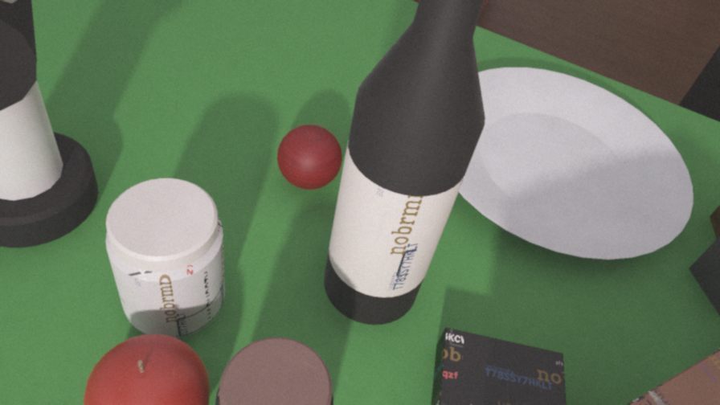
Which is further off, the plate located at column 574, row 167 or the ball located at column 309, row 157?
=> The plate
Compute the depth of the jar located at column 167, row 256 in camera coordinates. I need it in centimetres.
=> Approximately 37.0 centimeters
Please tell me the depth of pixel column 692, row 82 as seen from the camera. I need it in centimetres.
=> Approximately 197.7 centimeters
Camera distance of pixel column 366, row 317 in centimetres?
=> Approximately 46.5 centimeters
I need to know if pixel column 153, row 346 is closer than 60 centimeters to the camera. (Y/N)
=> Y
